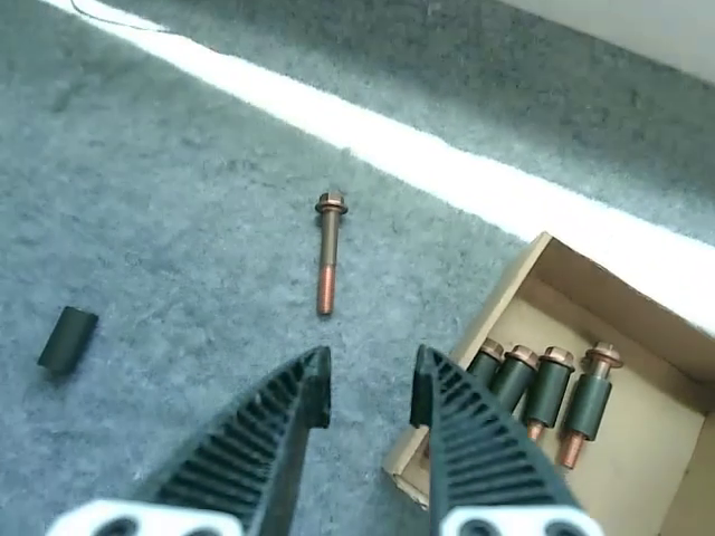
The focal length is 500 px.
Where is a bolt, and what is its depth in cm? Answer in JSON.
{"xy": [329, 251], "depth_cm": 30.1}
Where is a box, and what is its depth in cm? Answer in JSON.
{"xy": [626, 307], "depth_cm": 28.7}
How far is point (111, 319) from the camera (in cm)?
28.6
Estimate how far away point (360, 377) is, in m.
0.288
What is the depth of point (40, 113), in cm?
32.4
